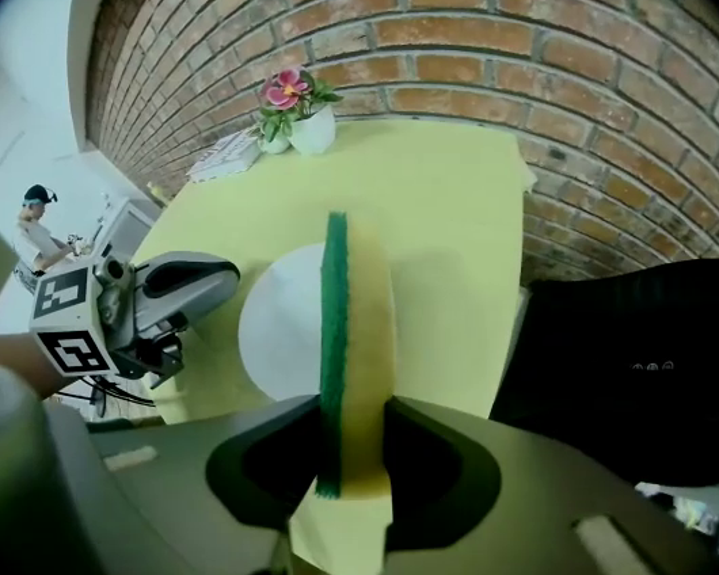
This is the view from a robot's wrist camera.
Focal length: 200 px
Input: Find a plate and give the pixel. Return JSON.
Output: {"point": [280, 331]}
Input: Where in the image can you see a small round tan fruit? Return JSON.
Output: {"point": null}
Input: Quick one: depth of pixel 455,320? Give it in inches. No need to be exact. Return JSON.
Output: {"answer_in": 6}
